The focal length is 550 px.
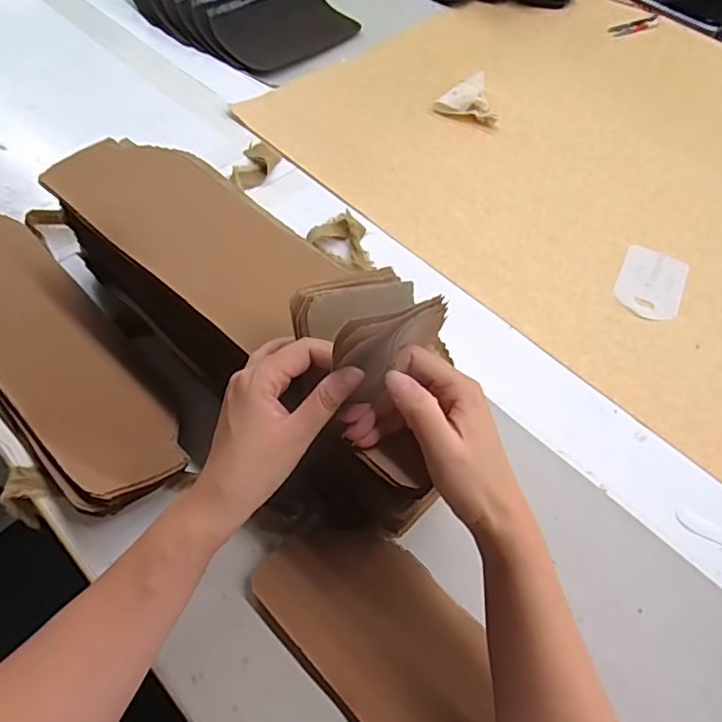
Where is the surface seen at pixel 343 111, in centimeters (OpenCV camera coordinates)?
(-2.5, -35.8, 78.4)

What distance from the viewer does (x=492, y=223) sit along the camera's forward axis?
0.686m

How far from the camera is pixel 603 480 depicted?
505mm

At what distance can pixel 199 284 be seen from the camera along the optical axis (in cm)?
47.4

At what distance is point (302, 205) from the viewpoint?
694 mm

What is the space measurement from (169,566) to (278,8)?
2.912 feet

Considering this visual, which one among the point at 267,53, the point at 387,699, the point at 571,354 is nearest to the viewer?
the point at 387,699

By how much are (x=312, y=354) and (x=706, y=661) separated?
390mm

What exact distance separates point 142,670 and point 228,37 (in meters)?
0.863

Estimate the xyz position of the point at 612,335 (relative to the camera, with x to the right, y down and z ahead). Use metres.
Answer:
(0.275, -0.028, 0.600)

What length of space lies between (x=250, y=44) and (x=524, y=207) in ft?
1.669

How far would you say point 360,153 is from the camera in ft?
2.418

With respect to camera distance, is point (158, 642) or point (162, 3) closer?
point (158, 642)

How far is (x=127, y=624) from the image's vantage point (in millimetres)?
318

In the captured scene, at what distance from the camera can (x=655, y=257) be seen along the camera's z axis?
2.171 ft

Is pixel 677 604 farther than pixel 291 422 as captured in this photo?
Yes

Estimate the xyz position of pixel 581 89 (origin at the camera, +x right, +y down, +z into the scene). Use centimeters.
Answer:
(34.3, -42.3, 85.2)

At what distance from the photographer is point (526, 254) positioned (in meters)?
0.659

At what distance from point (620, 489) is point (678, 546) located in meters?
0.064

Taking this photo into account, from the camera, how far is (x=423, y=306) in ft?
1.140

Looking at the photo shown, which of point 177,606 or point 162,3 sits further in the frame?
point 162,3

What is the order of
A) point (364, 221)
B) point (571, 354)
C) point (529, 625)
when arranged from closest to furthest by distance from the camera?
point (529, 625) < point (571, 354) < point (364, 221)

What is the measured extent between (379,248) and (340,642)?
1.367ft
